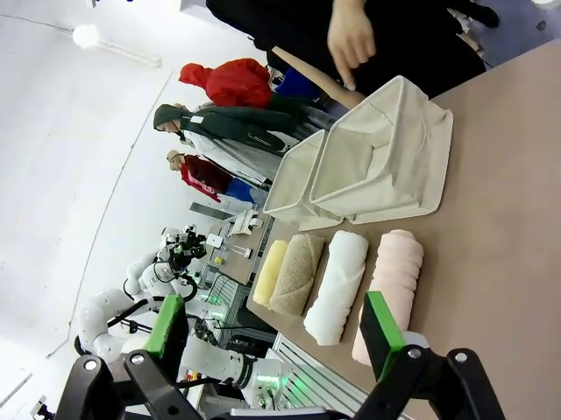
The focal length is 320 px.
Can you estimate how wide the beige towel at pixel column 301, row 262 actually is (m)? 0.084 meters
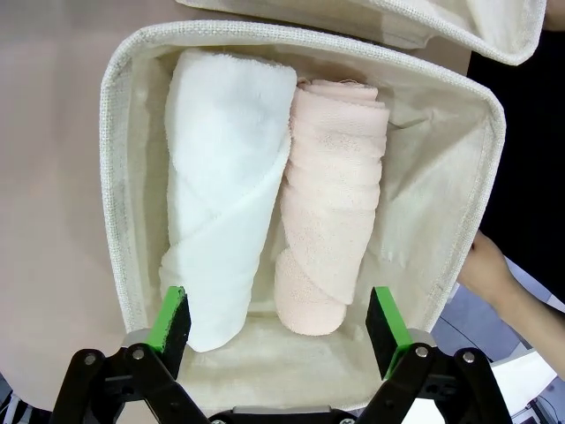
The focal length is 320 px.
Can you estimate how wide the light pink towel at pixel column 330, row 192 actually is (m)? 0.067 meters
